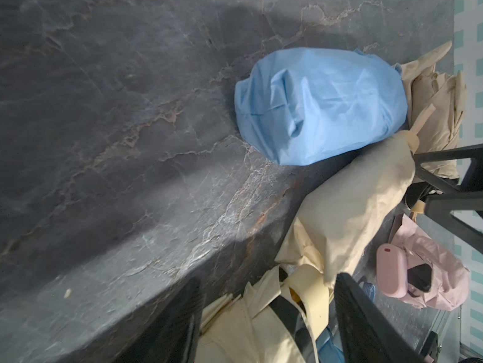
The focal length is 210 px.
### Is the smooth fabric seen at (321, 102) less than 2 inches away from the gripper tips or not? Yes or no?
no

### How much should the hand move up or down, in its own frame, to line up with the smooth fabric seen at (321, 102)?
up: 2.7 inches

